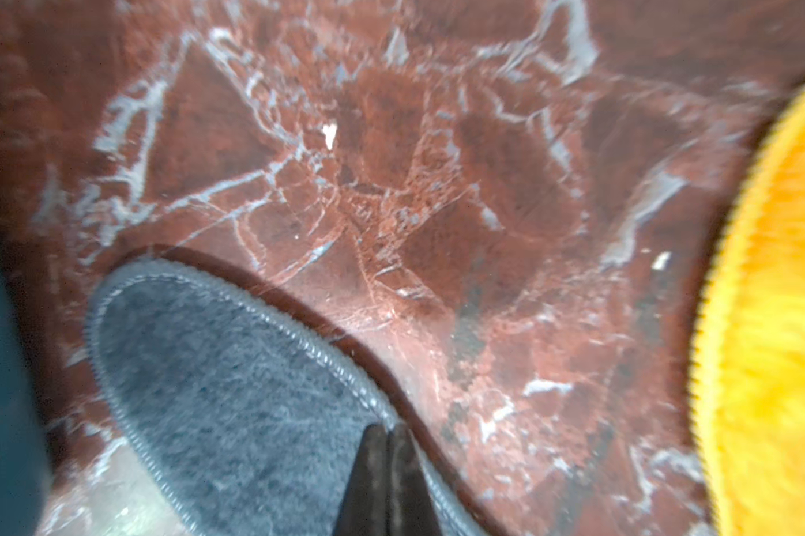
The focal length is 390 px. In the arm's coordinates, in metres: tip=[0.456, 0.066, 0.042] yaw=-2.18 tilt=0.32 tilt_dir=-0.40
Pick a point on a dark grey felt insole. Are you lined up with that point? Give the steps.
Dark grey felt insole: at (243, 407)
Where the gripper would land: (391, 372)
Error right in the picture ≈ -0.048 m
Error up in the picture ≈ -0.012 m
Picture right, in the arm's axes = (cos(yaw), sin(yaw)) = (cos(-2.18), sin(-2.18)) = (-0.572, -0.820)
Picture up, in the arm's axes = (-sin(yaw), cos(yaw)) = (0.820, -0.572)
Move = error right × picture right + error up × picture up = -0.048 × (-0.572, -0.820) + (-0.012) × (0.820, -0.572) = (0.018, 0.046) m
Target = tip + move = (0.456, 0.066) + (0.018, 0.046) = (0.474, 0.112) m
Length of the move = √(0.018² + 0.046²) = 0.049 m
Lined up (within 0.02 m)? 0.049 ≥ 0.02, so no
